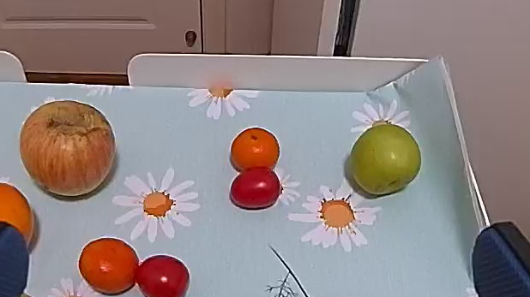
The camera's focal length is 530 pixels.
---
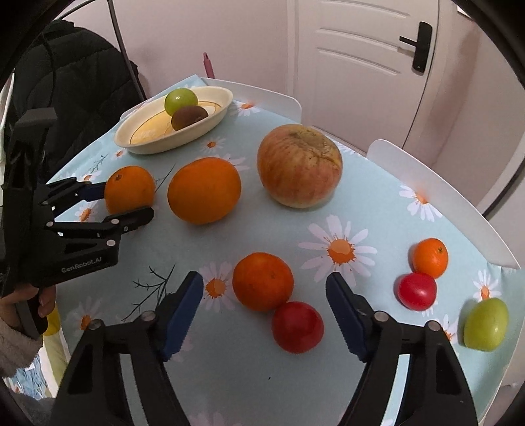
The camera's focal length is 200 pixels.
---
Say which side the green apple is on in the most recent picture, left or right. left
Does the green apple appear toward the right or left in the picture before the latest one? right
